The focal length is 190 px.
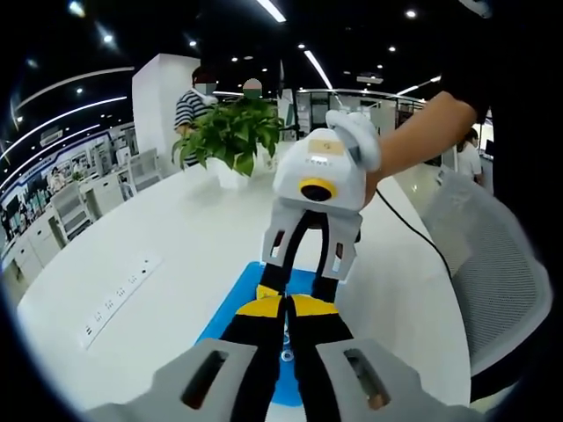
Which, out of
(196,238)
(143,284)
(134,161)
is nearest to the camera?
(143,284)

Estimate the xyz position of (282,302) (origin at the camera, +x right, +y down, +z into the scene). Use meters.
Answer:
(-0.002, 0.056, 0.106)

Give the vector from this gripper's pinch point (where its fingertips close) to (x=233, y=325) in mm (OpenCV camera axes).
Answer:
(-26, -9, -47)

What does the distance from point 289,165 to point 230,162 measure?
1.525ft

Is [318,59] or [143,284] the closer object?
[143,284]

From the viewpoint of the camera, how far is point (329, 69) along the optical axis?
3899 millimetres

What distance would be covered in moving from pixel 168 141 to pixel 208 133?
2.605 m

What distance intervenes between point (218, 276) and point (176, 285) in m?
0.084

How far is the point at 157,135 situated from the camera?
89.59 inches

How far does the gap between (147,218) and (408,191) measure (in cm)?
309.6

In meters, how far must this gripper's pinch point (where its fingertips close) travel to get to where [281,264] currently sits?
0.052

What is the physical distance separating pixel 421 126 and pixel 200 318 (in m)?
0.407

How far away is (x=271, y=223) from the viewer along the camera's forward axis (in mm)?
181

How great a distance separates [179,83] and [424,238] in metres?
3.631

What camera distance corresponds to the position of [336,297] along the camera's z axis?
0.816ft

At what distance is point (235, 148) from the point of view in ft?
1.780

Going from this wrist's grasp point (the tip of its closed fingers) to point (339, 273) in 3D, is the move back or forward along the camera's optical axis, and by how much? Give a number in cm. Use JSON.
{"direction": "forward", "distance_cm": 3.8}

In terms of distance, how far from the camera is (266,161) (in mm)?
776

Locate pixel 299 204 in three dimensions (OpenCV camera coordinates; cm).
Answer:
(1.3, -0.7, 16.9)

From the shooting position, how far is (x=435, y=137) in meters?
0.169

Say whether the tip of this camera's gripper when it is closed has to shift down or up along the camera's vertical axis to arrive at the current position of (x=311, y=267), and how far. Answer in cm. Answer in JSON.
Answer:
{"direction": "down", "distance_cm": 3.8}

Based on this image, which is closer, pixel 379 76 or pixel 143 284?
pixel 143 284

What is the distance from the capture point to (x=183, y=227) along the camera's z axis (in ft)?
1.459

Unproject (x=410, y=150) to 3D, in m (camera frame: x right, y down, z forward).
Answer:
(0.160, -0.078, 0.189)

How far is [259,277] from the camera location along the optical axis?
255mm

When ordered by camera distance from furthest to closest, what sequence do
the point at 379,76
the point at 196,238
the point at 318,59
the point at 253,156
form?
1. the point at 379,76
2. the point at 318,59
3. the point at 253,156
4. the point at 196,238

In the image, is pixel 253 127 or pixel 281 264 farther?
pixel 253 127
